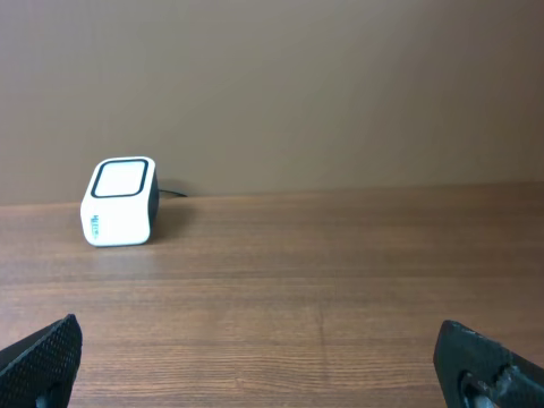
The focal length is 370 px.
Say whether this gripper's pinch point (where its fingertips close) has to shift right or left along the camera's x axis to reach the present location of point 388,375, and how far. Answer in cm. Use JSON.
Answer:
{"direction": "right", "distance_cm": 9.8}

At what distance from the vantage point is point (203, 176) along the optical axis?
24.41 inches

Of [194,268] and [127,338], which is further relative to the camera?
[194,268]

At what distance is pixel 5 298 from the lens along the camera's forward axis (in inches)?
15.55

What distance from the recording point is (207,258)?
459mm

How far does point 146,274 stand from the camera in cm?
42.9

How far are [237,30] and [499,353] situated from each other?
0.539 meters

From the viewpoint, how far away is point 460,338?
86 mm

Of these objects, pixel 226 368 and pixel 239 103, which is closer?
pixel 226 368

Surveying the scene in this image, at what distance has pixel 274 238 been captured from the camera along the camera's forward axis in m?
0.498

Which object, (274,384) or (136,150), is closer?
(274,384)

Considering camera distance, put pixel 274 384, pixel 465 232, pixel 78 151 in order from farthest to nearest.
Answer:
pixel 78 151
pixel 465 232
pixel 274 384

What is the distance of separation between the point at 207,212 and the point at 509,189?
0.498 metres

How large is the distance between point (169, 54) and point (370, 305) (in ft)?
1.438

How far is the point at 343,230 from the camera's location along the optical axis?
51.3 centimetres

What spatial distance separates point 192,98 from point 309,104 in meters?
0.183

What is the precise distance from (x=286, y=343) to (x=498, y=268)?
269mm

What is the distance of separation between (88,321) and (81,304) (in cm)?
3.3

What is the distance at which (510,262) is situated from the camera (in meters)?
0.439

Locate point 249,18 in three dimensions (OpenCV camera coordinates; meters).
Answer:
(-0.032, -0.264, 0.519)

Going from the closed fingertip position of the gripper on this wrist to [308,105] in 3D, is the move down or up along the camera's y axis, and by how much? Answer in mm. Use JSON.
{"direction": "up", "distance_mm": 188}

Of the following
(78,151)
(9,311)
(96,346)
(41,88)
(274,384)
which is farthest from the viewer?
(78,151)

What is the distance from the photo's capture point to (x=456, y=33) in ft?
1.777

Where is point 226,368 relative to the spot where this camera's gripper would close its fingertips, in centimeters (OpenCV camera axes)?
(-3.5, 10.5, 21.4)

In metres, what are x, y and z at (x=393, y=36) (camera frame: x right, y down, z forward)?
(0.177, -0.244, 0.540)

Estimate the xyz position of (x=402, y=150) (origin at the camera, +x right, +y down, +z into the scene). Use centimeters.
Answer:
(21.6, -8.9, 61.6)

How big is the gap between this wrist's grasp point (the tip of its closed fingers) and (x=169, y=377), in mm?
246
